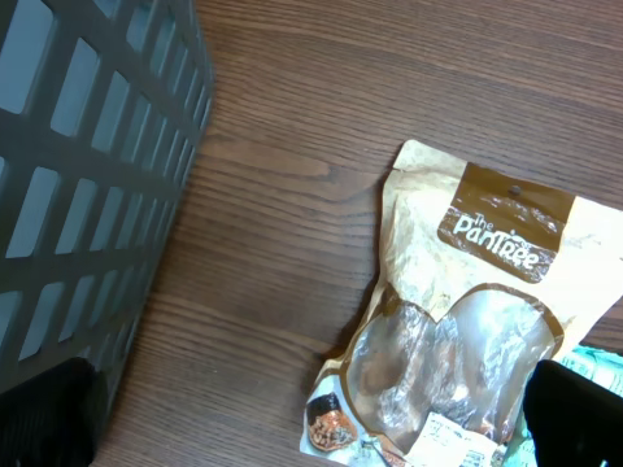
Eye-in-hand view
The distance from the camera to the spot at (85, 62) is 12.3 cm.
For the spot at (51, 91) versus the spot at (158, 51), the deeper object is the spot at (158, 51).
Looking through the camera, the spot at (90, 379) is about 9.0 cm away.
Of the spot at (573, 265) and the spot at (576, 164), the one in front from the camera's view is the spot at (573, 265).
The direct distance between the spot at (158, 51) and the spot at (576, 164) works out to 28.2 cm.
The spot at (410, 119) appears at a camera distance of 30.3 cm.
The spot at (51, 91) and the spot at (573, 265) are 27.9 cm apart.
